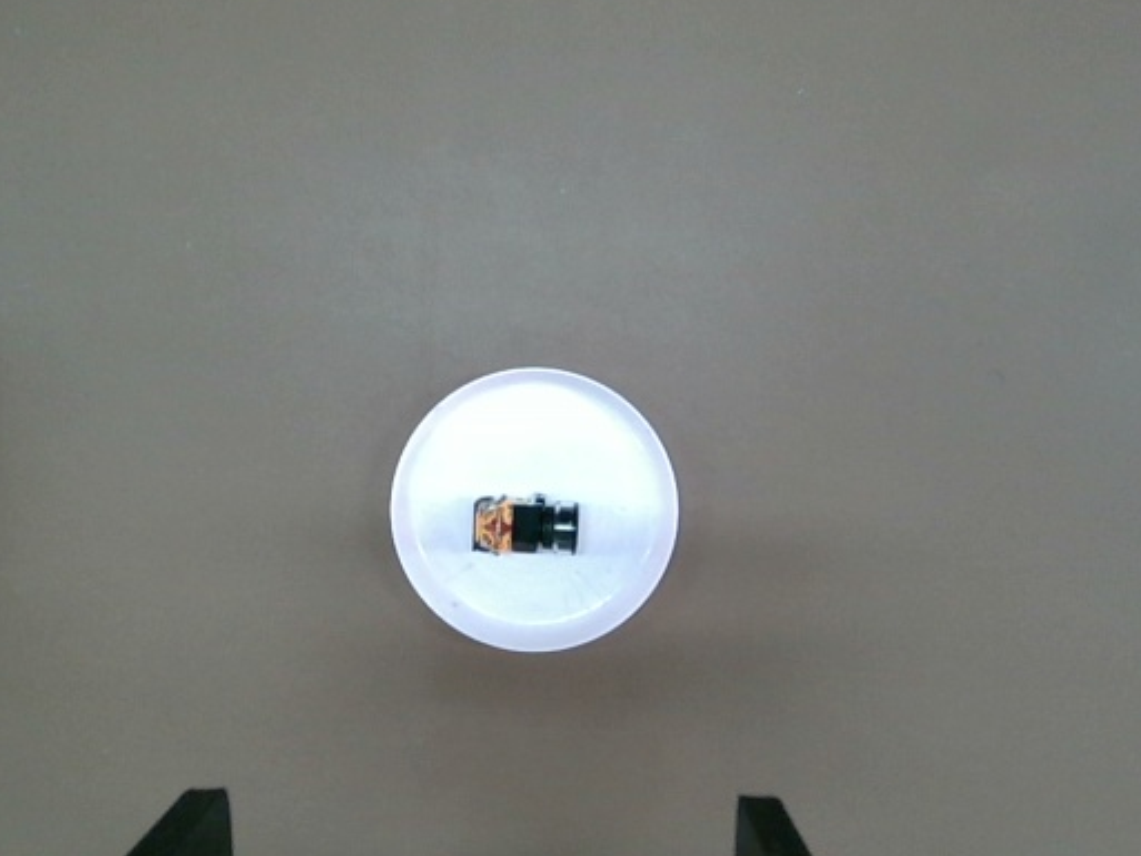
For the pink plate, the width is 18.5 centimetres.
